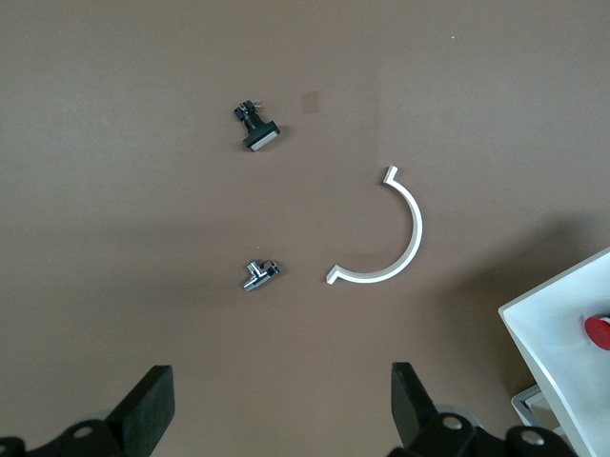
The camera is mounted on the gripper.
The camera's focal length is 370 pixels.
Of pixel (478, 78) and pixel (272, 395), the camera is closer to pixel (478, 78).
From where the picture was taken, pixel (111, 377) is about 60.1 cm away.
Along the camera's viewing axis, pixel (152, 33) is 50.8 cm out.
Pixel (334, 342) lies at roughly 58.6 cm from the camera.
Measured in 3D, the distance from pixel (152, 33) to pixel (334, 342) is 52.4 cm.
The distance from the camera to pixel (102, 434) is 10.2 cm.
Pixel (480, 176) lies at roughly 53.8 cm from the camera.
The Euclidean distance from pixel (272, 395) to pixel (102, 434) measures 54.4 cm.
